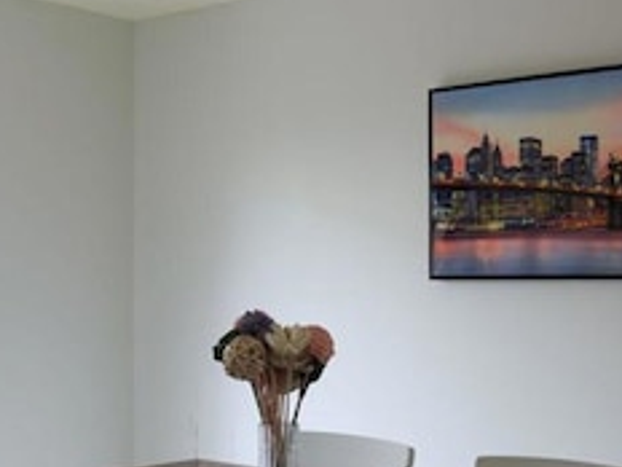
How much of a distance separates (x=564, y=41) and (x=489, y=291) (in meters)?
0.76

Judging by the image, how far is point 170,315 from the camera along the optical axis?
14.7 feet

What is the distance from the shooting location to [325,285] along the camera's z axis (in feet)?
13.1

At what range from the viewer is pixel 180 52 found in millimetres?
4470

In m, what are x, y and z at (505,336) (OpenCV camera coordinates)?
(0.58, 0.31, 3.56)

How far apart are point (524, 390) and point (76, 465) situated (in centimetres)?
174

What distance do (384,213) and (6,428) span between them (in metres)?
1.53

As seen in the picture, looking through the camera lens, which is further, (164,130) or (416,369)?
(164,130)

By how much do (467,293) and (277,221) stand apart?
2.69ft

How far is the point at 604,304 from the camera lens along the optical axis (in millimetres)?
3378

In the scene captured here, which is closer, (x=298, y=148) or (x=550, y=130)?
(x=550, y=130)

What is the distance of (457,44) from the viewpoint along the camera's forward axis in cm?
371

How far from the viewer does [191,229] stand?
4421mm

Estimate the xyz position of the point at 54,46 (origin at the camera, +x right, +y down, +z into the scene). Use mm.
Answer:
(-954, -693, 4288)

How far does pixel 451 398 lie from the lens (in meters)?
3.67

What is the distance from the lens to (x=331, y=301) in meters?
3.98

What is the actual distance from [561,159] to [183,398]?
5.75 ft

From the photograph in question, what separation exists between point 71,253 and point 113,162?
0.43m

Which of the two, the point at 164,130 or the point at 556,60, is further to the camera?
the point at 164,130

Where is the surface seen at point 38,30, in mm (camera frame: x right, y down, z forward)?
(-1000, -743, 4226)

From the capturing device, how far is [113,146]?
4.52 m
